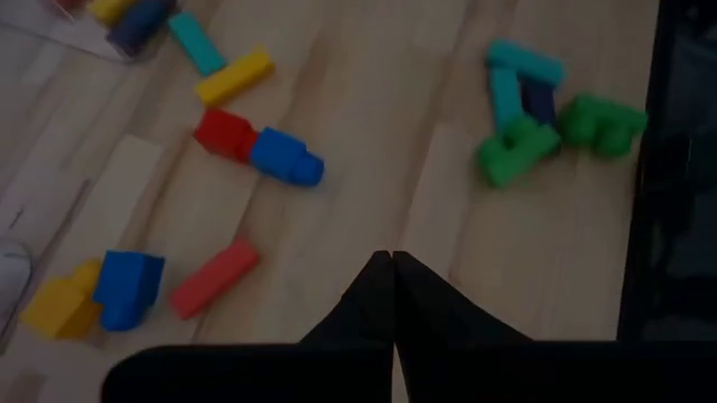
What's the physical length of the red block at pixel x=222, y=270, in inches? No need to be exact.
3 inches.
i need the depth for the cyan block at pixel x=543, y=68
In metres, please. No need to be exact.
0.35 metres.
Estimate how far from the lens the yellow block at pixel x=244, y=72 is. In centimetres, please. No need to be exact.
34 centimetres.
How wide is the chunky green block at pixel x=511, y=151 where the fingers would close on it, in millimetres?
39 millimetres.
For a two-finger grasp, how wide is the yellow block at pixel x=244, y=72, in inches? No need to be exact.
1 inch.
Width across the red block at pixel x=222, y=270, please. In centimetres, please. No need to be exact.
3 centimetres.
